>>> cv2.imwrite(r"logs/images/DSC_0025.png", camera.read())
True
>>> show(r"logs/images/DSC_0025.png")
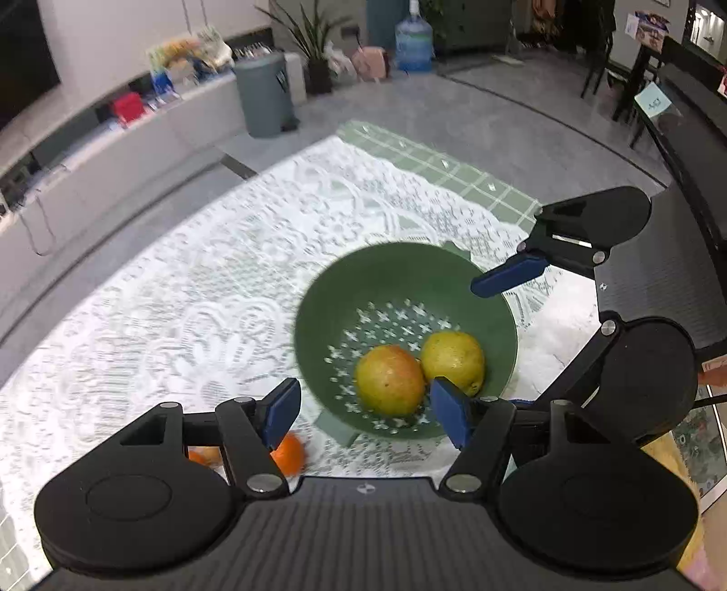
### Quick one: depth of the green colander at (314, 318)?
0.318 m

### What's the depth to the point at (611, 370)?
0.105 m

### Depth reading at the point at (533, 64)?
2.433 m

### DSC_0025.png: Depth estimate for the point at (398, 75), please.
1.970 m

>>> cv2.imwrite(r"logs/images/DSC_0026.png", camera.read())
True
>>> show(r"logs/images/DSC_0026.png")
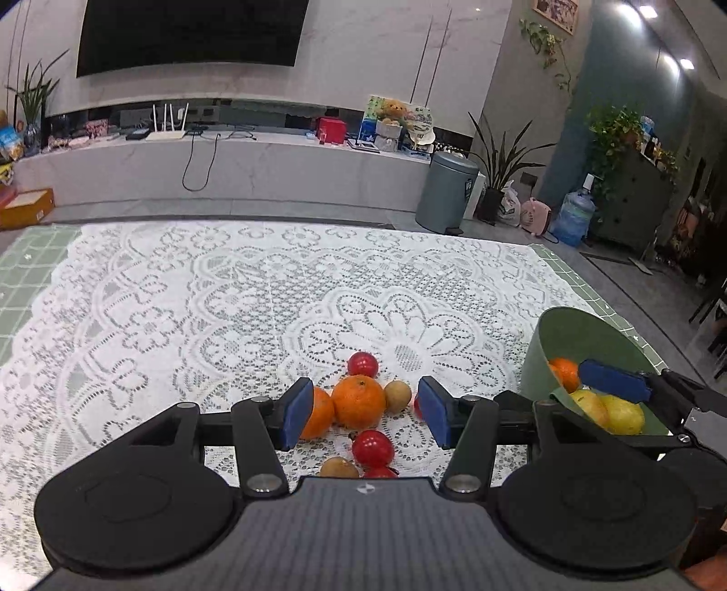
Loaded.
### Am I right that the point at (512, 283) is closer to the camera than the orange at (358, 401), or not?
nope

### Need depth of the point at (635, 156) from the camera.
1.967 m

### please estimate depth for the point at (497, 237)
1.917 m

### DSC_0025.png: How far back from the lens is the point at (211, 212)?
0.510 m

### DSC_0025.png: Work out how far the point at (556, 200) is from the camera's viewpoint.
1.174 m

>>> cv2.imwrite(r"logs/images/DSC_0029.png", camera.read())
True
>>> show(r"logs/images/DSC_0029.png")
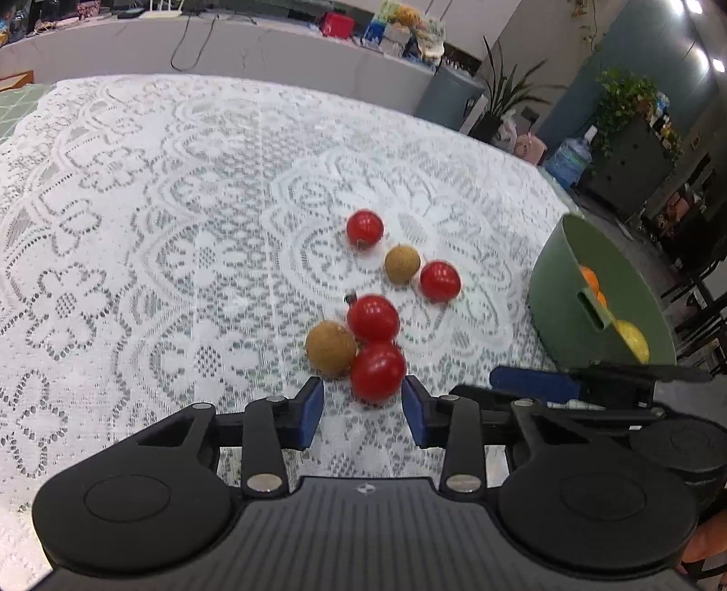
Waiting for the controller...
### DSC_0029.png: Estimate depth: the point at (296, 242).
0.236 m

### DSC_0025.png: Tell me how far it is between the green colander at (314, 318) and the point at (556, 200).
1.262 m

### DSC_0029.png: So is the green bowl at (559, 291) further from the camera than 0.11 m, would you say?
yep

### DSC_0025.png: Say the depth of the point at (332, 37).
1.739 m

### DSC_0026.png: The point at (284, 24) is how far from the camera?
1.202 m

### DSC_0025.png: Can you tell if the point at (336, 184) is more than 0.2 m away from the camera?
yep

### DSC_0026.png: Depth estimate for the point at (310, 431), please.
0.236 m

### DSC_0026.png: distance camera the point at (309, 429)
0.235 m

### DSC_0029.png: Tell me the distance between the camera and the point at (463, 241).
0.323 m

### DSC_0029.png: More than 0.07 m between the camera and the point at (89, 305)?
yep

